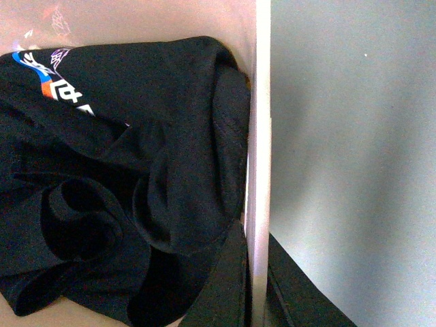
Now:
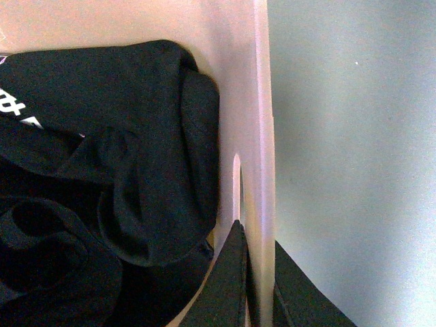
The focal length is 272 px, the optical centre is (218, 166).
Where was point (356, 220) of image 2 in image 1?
[354, 196]
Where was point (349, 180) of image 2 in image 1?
[351, 158]
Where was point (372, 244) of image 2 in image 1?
[367, 221]
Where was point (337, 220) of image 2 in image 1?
[335, 193]
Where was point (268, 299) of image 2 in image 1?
on the gripper
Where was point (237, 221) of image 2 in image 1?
on the gripper
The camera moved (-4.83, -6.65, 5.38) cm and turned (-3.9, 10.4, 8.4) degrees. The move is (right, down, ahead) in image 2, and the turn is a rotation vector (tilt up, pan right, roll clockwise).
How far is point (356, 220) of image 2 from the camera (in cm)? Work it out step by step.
In image 1: (354, 196)
Lens distortion: small
With the camera's turn undone = (354, 196) rotated by (3.9, -10.4, -8.4) degrees = (298, 161)
Parallax in y = 161 - 220 = -59 px
Pixels from centre = 161 - 166 = -5 px
Depth = (focal length · move down - pixels from centre · move ahead) / parallax = (272 · (-6.65) - (-5) · 5.38) / (-59) = (-1808.8 - (-26.9)) / (-59) = -1781.9 / (-59) = 30.2 cm
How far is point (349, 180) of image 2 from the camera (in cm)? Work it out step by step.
In image 1: (351, 158)
Lens distortion: small
With the camera's turn undone = (351, 158) rotated by (3.9, -10.4, -8.4) degrees = (291, 126)
Parallax in x = 291 - 349 = -58 px
Pixels from centre = 291 - 218 = 73 px
Depth = (focal length · move right - pixels from centre · move ahead) / parallax = (272 · (-4.83) - 73 · 5.38) / (-58) = (-1313.76 - 392.74) / (-58) = -1706.5 / (-58) = 29.4 cm
